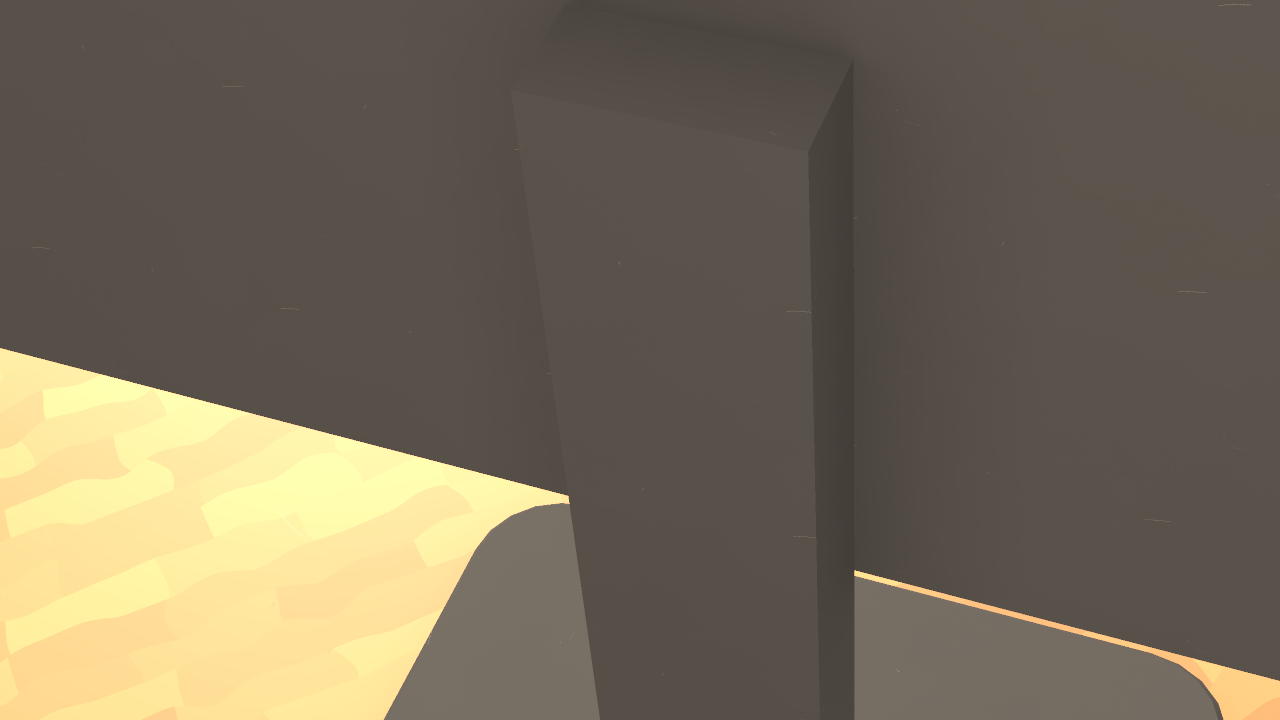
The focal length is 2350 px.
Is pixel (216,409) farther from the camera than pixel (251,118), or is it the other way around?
pixel (216,409)
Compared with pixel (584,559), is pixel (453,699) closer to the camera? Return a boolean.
false
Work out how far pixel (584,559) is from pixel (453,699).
around 0.157 meters
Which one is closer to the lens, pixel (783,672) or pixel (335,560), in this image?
pixel (783,672)
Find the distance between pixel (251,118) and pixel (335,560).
around 0.242 meters
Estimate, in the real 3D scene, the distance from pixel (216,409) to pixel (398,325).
around 0.243 meters
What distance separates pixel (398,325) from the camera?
around 0.519 meters
